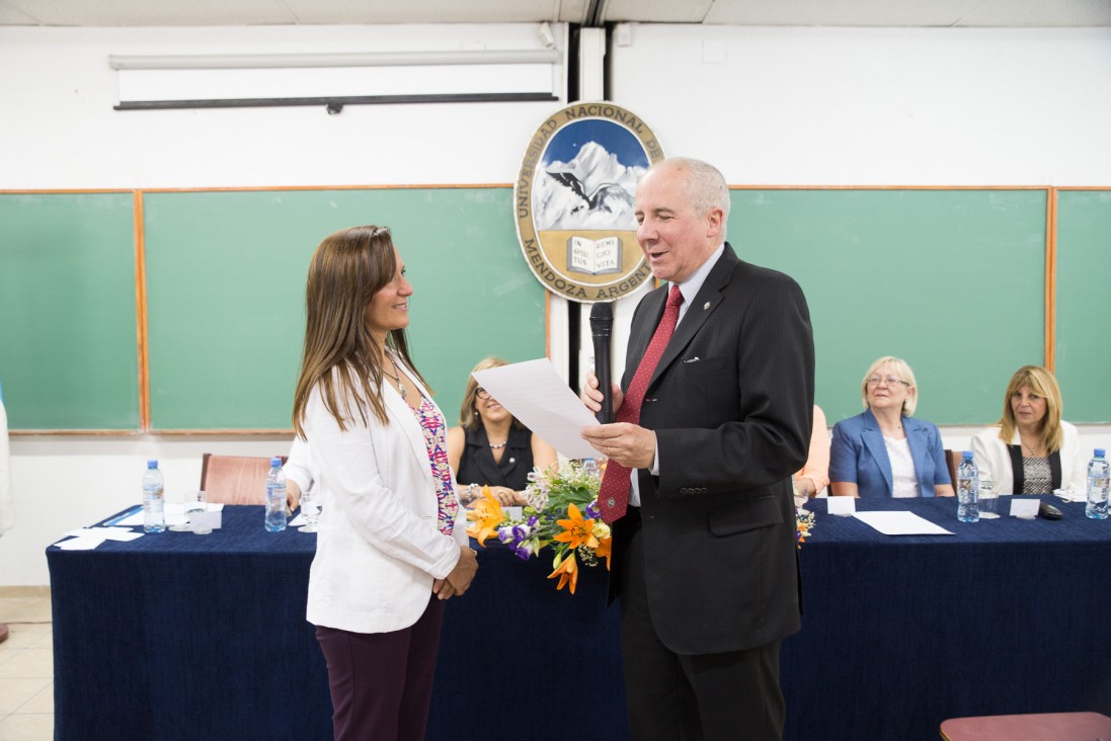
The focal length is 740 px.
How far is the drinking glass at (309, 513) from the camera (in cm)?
235.9
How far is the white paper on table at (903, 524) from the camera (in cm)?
227.7
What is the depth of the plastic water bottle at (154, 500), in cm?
232.0
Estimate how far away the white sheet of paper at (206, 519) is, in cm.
226.4
